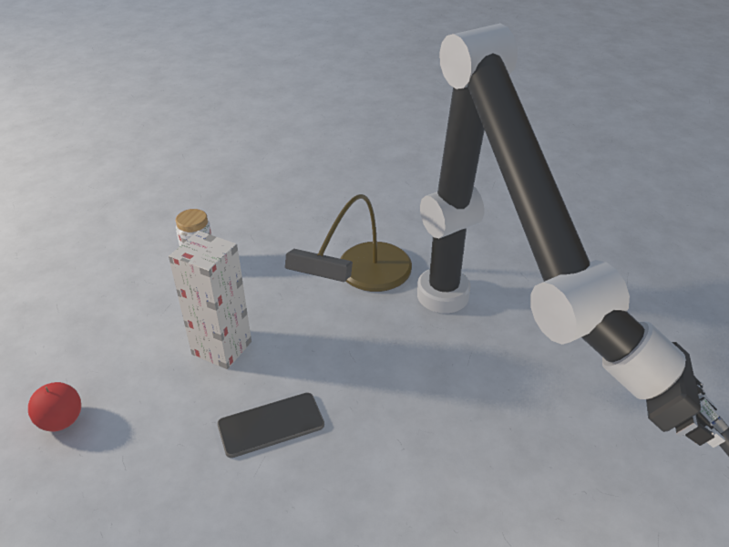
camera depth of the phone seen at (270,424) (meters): 0.99
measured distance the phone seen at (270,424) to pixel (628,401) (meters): 0.54
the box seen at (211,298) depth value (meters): 0.98
